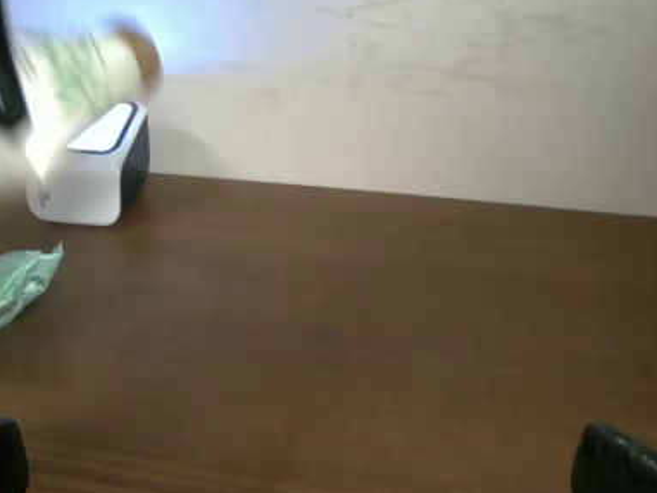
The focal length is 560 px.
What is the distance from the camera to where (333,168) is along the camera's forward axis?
625mm

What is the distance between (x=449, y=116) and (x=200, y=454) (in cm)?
43.0

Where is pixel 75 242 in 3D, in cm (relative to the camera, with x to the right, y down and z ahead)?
(-22.7, -0.4, 48.7)

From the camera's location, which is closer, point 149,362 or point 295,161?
point 149,362

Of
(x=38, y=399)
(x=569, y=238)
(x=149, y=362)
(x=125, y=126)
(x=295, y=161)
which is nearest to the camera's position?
(x=38, y=399)

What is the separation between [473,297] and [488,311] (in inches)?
0.79

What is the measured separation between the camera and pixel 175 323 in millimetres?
397

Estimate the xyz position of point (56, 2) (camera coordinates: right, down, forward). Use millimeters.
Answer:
(-280, -251, 555)

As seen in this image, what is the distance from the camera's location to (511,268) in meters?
0.510

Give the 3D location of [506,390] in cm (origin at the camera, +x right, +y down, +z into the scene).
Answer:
(11.3, 9.3, 36.6)

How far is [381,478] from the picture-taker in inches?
11.69

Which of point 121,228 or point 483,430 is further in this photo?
point 121,228

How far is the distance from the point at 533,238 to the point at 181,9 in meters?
0.419

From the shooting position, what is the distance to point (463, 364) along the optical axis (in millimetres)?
385

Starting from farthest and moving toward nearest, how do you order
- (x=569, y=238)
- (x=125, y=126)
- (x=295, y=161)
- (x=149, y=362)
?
1. (x=295, y=161)
2. (x=569, y=238)
3. (x=125, y=126)
4. (x=149, y=362)

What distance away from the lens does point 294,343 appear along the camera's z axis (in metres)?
0.389

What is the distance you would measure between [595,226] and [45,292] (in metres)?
0.531

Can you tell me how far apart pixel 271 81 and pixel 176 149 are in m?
0.134

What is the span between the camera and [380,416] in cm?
33.6

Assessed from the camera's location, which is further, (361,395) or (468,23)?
(468,23)

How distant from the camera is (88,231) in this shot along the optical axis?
504mm

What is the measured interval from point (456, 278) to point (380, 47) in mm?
247

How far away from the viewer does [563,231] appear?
584 millimetres
